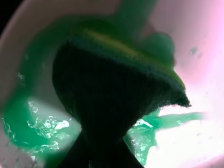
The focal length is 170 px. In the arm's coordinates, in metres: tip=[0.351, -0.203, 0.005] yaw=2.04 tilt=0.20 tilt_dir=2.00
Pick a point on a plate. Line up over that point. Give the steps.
Plate: pixel (220, 46)
Where the gripper would land: (95, 126)
Offset right in the picture: about 0.068 m
Offset up in the picture: about 0.048 m
Picture right, in the arm's axes = (cos(yaw), sin(yaw)) = (cos(2.04), sin(2.04)) = (-0.452, 0.892)
Picture up, in the arm's axes = (-sin(yaw), cos(yaw)) = (-0.892, -0.452)
Move = offset right * picture right + offset up * picture up = 0.068 * (-0.452, 0.892) + 0.048 * (-0.892, -0.452) = (-0.074, 0.039) m
Goal = tip + move = (0.351, -0.203) + (-0.074, 0.039) = (0.277, -0.164) m
Distance to move = sqrt((-0.074)^2 + 0.039^2) = 0.084 m
Lined up already (within 0.02 m)? 0.084 >= 0.02, so no
